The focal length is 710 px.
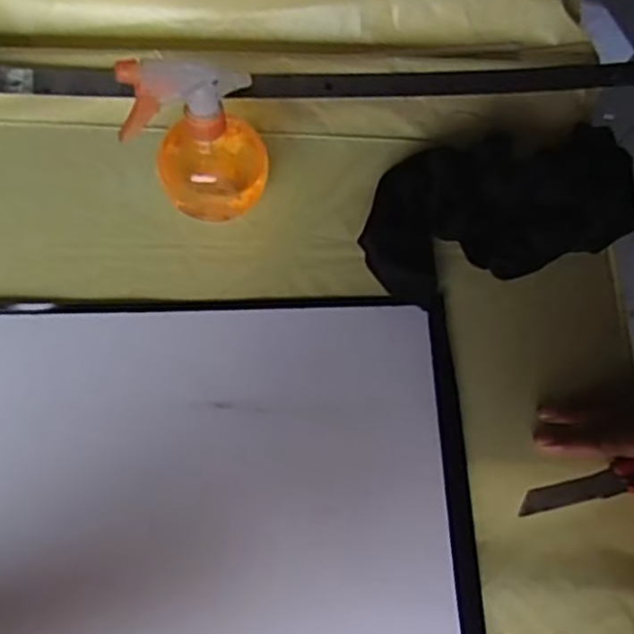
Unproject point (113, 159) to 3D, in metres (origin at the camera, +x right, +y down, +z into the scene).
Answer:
(-0.182, -0.141, 0.638)

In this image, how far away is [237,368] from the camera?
553 millimetres

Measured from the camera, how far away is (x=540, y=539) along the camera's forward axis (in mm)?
517

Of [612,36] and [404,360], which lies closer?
[404,360]

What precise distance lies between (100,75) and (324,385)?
367 millimetres

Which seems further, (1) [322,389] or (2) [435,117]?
(2) [435,117]

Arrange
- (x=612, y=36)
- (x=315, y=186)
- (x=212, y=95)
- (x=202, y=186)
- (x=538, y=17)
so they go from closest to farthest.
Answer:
(x=212, y=95) < (x=202, y=186) < (x=315, y=186) < (x=538, y=17) < (x=612, y=36)

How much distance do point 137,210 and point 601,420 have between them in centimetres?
41.1

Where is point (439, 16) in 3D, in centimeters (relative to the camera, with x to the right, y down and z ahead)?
(12.8, -31.3, 74.2)

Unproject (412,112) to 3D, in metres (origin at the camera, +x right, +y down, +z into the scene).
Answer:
(0.090, -0.191, 0.665)

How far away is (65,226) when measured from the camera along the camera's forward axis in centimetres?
60.9

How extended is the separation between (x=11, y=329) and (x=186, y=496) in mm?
190

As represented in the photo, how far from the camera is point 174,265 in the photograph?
59.5 centimetres

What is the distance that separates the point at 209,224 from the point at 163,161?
6.5 centimetres

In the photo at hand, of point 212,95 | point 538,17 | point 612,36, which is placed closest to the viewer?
point 212,95

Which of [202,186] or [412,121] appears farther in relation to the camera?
[412,121]

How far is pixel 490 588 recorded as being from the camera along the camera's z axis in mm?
498

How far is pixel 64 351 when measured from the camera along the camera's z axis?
55.0cm

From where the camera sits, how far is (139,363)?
1.803 feet

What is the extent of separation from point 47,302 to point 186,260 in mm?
116

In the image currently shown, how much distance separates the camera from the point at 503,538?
0.517m

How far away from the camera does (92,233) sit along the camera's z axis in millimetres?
608
